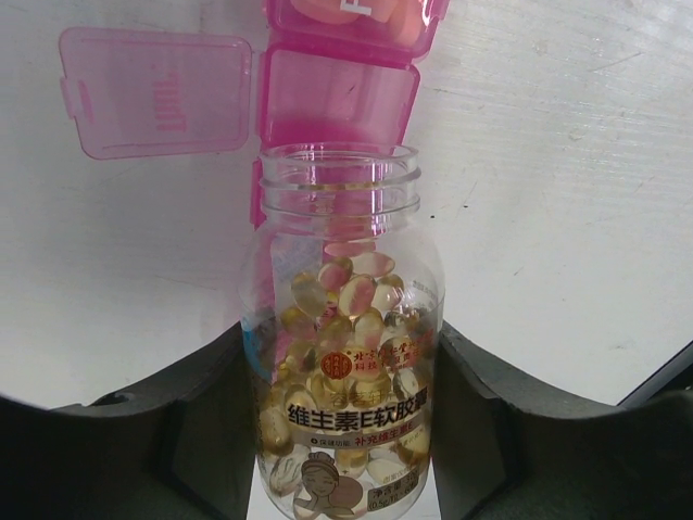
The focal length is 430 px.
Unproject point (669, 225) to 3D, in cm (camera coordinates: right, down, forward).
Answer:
(13.2, -1.4, 17.1)

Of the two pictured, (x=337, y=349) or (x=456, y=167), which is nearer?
(x=337, y=349)

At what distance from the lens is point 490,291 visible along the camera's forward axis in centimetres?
18.6

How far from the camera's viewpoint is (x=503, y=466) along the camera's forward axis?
2.55 inches

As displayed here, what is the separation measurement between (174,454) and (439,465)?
0.243ft

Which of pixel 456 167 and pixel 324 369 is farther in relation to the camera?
pixel 456 167

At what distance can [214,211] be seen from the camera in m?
0.144

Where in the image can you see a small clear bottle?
(347,276)

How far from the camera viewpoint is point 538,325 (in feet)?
0.679

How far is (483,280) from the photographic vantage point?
7.13 inches

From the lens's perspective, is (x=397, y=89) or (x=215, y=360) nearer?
(x=215, y=360)

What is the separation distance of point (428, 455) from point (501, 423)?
58mm

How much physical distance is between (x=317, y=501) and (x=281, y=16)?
115 millimetres

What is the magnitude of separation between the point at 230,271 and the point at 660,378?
0.883ft

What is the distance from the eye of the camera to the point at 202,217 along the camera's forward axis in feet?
0.476

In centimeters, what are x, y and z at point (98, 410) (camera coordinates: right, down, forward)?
(-3.6, 2.2, 6.1)

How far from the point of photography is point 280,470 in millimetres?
104

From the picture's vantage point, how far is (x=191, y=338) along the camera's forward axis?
0.186 m
